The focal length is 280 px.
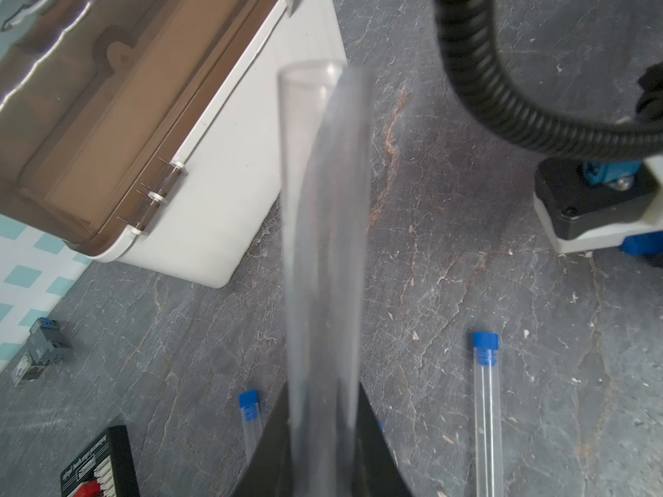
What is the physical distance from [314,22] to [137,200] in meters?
0.230

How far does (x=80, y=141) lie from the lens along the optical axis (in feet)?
0.530

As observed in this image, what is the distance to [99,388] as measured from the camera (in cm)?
32.0

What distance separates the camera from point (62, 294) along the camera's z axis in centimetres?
44.2

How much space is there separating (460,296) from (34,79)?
0.298 metres

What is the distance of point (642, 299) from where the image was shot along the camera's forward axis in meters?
0.192

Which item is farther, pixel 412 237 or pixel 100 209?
pixel 412 237

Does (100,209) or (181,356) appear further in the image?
(181,356)

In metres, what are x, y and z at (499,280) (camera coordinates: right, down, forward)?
(0.131, 0.023, 0.223)

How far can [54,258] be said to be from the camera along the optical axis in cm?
41.1

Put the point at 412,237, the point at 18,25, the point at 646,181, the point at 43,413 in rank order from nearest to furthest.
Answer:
the point at 646,181
the point at 18,25
the point at 412,237
the point at 43,413

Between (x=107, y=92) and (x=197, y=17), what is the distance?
0.087m

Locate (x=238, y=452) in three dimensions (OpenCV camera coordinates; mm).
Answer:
(-82, 166, 243)

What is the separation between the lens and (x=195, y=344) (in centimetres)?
29.6

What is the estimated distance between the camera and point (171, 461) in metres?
0.260

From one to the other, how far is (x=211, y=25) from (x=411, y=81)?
0.223 metres

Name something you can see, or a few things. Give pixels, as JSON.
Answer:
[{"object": "clear test tube", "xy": [322, 214]}]

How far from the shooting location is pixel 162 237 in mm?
211
